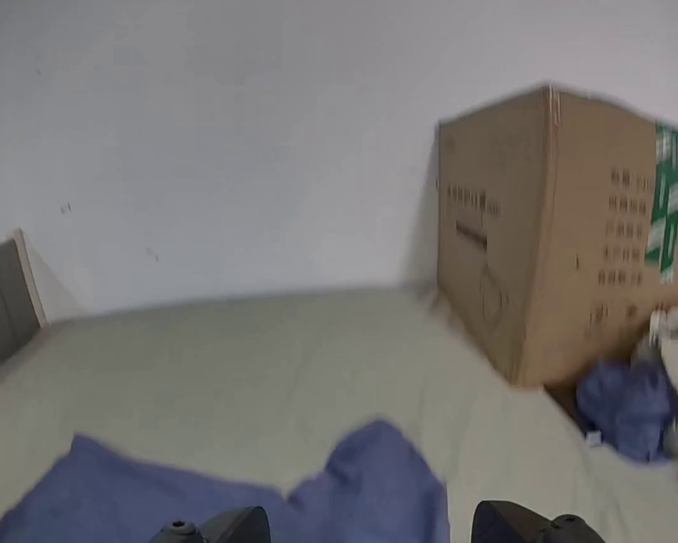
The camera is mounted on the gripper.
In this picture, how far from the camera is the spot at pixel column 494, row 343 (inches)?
25.9 in
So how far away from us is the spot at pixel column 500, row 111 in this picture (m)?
0.590 m
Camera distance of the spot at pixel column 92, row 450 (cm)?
45.9 cm
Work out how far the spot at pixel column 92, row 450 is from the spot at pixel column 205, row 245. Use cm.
74.6 cm
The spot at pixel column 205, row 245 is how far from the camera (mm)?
1112 mm
